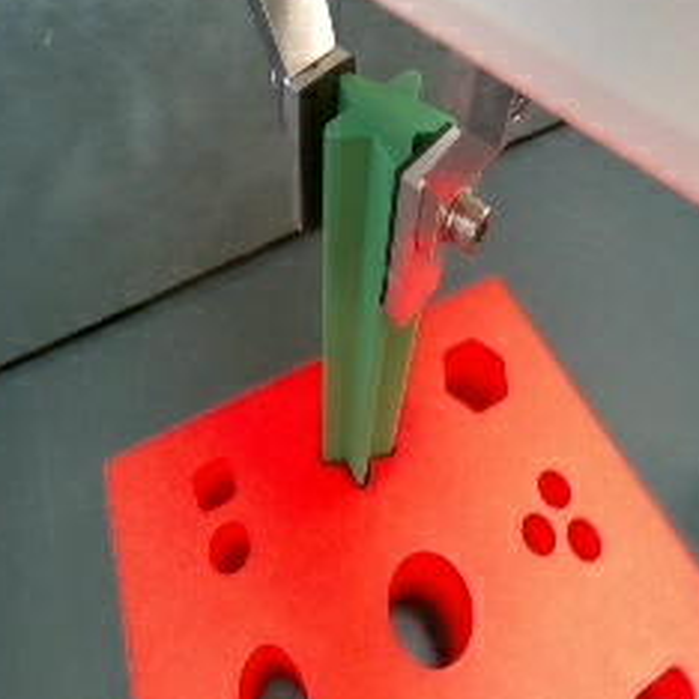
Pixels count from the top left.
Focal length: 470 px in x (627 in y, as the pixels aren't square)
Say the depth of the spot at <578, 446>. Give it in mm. 234mm
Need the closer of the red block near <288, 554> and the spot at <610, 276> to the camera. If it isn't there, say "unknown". The red block near <288, 554>
